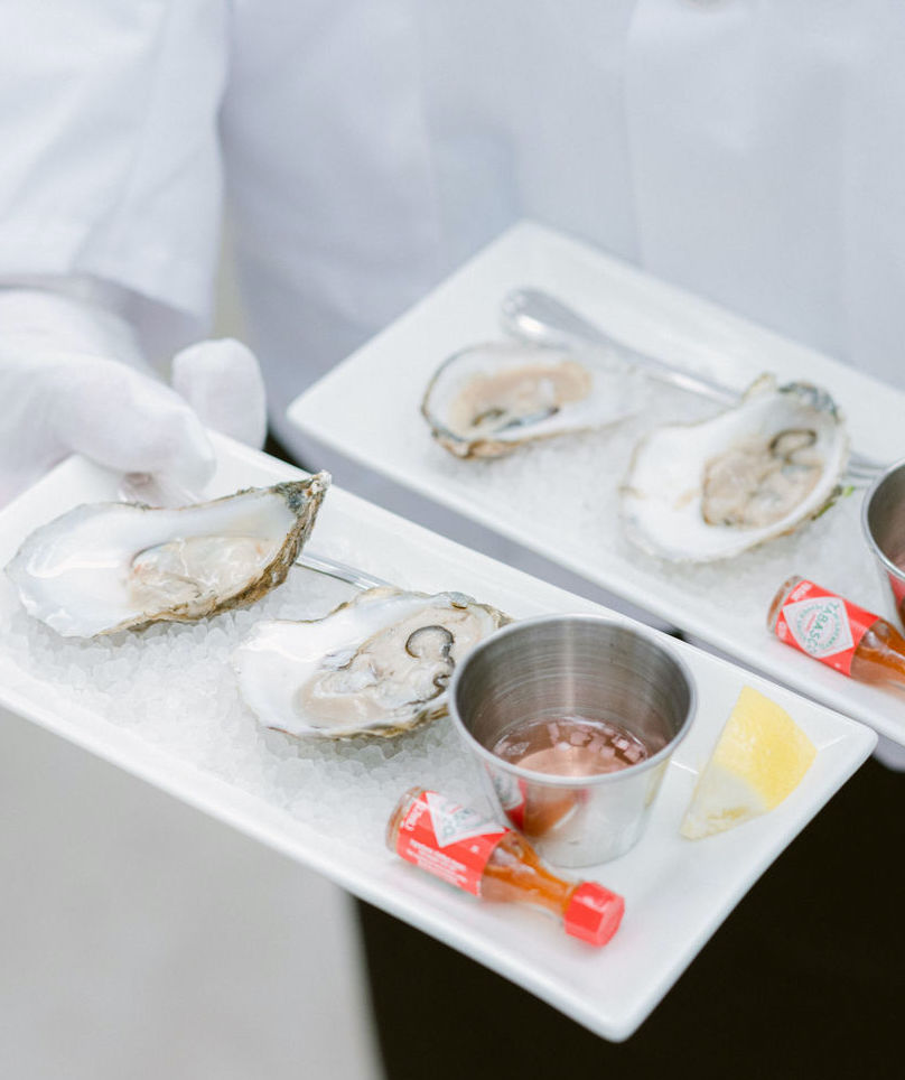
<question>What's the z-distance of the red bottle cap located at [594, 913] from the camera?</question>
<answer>Around 19.3 inches.</answer>
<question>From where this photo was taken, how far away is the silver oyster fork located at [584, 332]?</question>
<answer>Around 28.3 inches.</answer>
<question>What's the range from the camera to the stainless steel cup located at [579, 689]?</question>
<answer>Around 21.3 inches.</answer>
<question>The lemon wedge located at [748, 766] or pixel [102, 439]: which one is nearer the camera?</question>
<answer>The lemon wedge located at [748, 766].</answer>
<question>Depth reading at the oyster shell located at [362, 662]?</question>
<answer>Around 22.4 inches.</answer>
